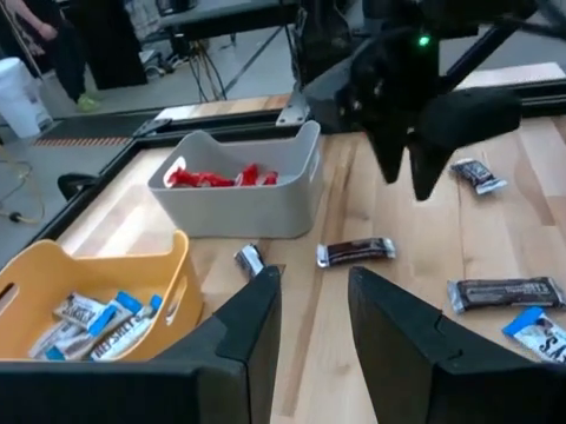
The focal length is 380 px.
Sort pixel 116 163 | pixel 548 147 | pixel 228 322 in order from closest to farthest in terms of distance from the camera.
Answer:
pixel 228 322
pixel 548 147
pixel 116 163

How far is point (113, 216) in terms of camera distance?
1.856ft

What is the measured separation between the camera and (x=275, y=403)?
0.298 metres

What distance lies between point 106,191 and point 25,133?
12.076 ft

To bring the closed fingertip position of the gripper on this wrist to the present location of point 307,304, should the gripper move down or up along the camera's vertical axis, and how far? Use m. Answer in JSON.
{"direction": "down", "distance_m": 0.069}

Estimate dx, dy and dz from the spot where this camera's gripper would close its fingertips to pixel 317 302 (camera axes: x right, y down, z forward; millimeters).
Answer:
(24, 66, 256)

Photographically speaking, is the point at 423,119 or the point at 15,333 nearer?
the point at 423,119

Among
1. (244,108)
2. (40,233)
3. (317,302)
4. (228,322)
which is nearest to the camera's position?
(228,322)

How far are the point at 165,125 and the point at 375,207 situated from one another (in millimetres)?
483

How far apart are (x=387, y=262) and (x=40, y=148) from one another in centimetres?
362.6

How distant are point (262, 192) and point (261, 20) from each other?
682mm

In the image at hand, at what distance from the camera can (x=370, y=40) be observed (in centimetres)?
29.2

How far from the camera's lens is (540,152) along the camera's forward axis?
470mm

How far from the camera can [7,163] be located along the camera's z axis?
3.096 metres

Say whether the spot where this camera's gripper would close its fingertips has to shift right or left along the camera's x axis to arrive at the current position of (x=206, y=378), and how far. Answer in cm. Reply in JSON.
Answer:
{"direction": "left", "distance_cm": 1.7}

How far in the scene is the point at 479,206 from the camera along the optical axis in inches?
16.53

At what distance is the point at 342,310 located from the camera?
1.156 feet

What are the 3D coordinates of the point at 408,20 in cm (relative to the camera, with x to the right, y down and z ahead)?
(9.2, -14.0, 27.9)

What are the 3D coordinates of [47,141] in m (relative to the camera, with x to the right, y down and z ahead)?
(-2.066, -0.616, 3.319)

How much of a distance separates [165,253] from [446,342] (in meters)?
0.355

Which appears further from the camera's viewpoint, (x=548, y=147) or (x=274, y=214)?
(x=548, y=147)

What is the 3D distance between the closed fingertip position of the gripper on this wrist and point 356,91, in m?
0.205

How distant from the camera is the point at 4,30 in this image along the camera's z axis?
3.730 metres

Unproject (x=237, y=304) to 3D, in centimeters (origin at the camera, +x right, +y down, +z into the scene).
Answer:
(-0.9, 1.9, 7.9)

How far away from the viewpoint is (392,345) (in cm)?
7.4

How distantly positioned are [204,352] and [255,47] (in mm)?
4201

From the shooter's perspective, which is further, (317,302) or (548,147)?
(548,147)
